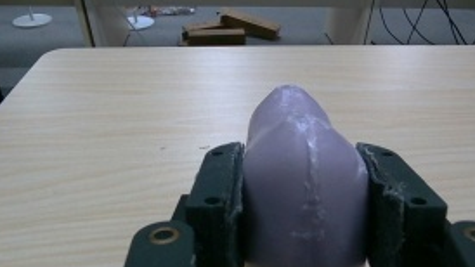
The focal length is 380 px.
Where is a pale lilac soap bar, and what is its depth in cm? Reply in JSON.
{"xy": [305, 177], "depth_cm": 7.9}
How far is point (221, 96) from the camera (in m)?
0.378
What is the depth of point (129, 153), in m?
0.300
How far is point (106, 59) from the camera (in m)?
0.430
